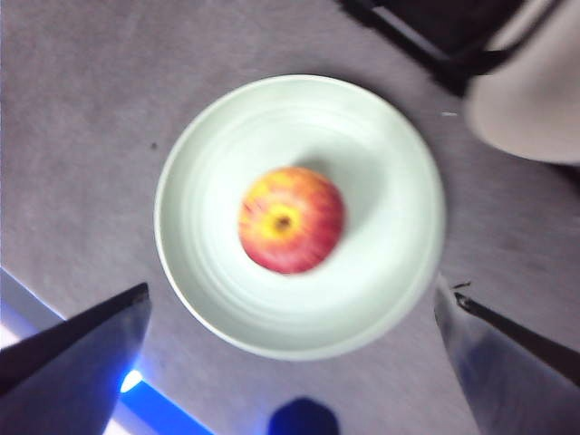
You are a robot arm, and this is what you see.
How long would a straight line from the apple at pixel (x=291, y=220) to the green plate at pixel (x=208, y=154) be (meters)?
Around 0.096 meters, point to point.
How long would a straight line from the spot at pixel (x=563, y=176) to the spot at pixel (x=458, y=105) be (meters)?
Around 0.091 meters, point to point.
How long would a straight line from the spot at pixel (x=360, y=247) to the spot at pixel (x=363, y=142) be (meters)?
Around 0.078 meters, point to point.
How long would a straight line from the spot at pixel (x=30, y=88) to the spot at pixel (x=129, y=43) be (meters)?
Around 0.086 meters, point to point.
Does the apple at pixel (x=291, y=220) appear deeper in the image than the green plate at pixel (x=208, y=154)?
No.
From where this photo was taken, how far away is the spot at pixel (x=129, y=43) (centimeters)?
About 31.0 centimeters from the camera.
